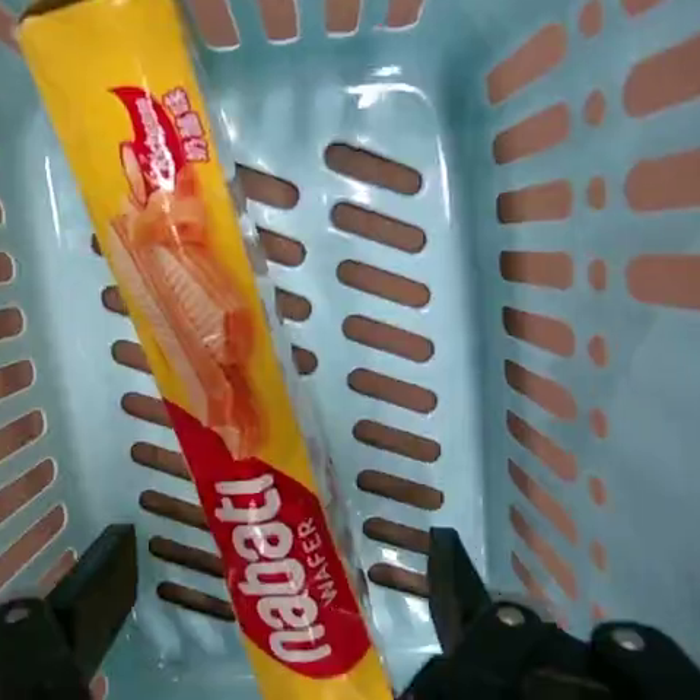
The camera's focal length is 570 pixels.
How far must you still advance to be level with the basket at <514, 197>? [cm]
4.0 cm
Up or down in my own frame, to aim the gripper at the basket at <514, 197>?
up
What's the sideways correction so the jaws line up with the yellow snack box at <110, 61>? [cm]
left 3.4 cm
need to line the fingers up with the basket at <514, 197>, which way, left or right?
right
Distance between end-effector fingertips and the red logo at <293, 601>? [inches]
0.7 in
